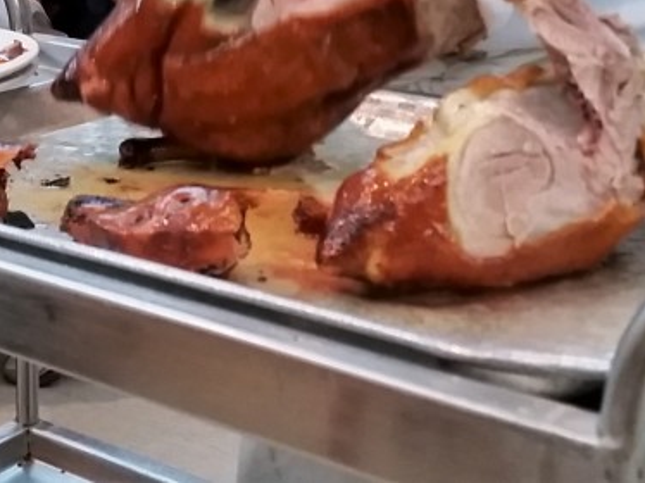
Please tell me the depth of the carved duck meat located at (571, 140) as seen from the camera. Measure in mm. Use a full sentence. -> The carved duck meat located at (571, 140) sits 1144 millimetres from the camera.
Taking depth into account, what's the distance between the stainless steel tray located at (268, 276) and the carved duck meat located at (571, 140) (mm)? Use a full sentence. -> The estimated distance from the carved duck meat located at (571, 140) to the stainless steel tray located at (268, 276) is 186 millimetres.
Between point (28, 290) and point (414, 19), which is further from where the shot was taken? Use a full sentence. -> Out of point (414, 19) and point (28, 290), the one further from the camera is point (414, 19).
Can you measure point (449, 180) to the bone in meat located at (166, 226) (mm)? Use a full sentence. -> In the real scene, point (449, 180) and the bone in meat located at (166, 226) are separated by 156 millimetres, point to point.
